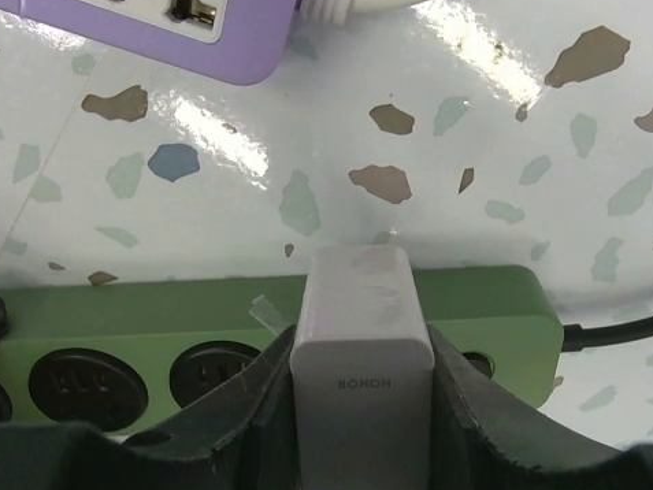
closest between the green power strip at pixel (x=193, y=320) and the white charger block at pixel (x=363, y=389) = white charger block
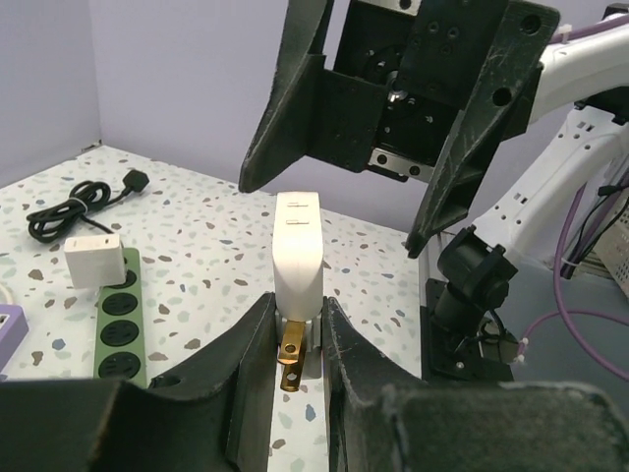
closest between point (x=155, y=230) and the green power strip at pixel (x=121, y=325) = green power strip at pixel (x=121, y=325)
